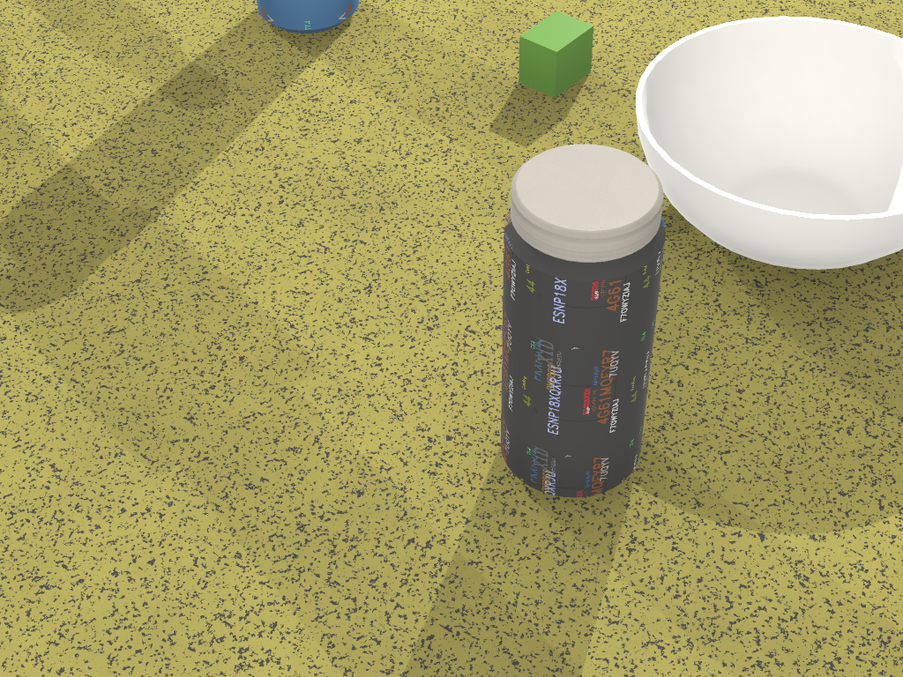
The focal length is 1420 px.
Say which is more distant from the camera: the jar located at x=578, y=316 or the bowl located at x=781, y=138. The bowl.
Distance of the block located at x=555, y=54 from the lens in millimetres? 806 millimeters.
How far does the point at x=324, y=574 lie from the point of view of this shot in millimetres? 581 millimeters.
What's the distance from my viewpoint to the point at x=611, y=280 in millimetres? 517 millimeters.
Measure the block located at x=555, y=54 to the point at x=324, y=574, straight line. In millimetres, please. 361 millimeters.
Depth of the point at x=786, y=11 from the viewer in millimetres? 891 millimeters.
